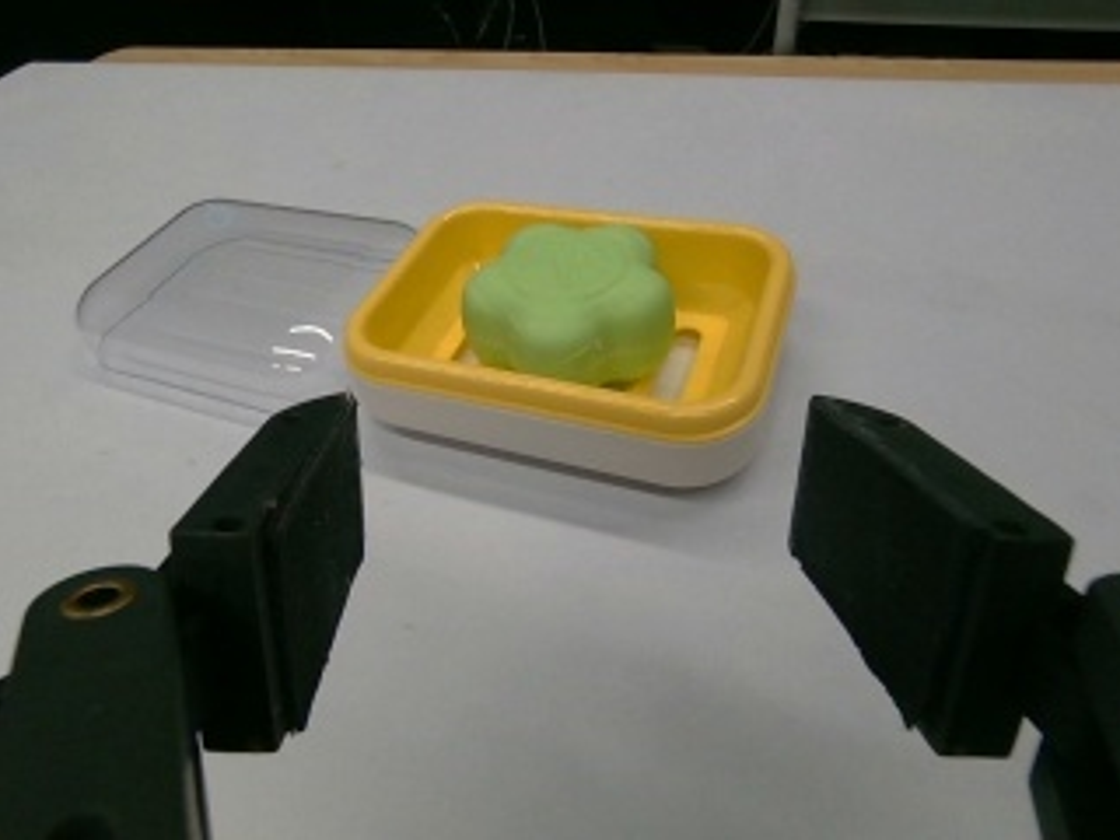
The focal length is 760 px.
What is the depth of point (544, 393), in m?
0.209
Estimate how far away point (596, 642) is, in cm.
19.5
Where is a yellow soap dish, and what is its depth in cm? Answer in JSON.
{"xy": [572, 411], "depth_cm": 20.8}
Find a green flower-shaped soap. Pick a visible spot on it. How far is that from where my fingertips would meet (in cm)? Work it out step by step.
Where the fingertips would meet: at (573, 464), depth ≈ 11.2 cm
Green flower-shaped soap: at (568, 295), depth ≈ 22.0 cm
Ahead = object depth − fingertip depth = 22.0 − 11.2 = 10.8 cm
Right of the fingertips ≈ 0.7 cm
Down from the fingertips ≈ -4.2 cm
Distance = √(ahead² + right² + down²) = √(10.8² + 0.7² + (-4.2)²) = 11.6 cm
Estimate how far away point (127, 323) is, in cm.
32.5
